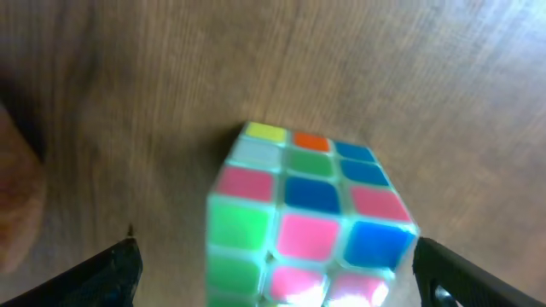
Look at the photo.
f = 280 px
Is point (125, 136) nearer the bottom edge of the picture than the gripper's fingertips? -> no
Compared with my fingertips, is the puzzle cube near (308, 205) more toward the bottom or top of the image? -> top
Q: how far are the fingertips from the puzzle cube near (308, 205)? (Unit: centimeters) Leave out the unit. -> 3.1
